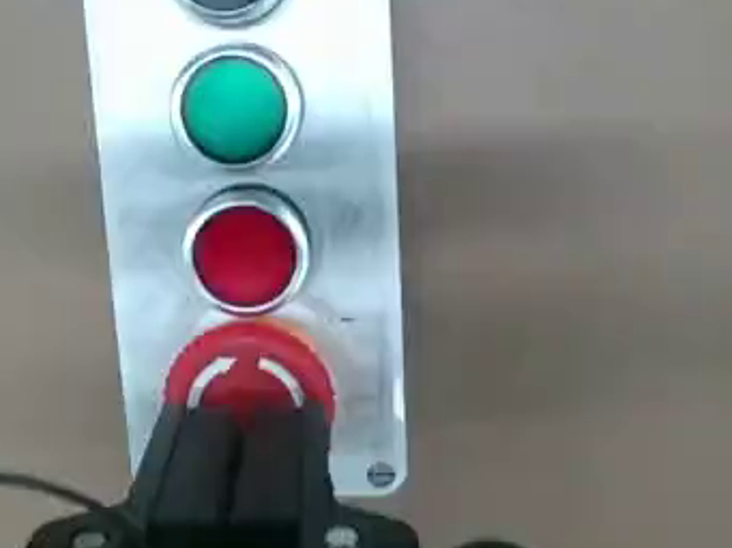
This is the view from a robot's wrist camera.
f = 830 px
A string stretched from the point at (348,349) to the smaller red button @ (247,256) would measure 3.6 centimetres.
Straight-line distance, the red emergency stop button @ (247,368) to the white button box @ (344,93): 6.6 centimetres.
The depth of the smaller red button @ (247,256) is 18.6 centimetres.
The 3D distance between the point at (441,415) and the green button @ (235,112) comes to 14.3 centimetres.
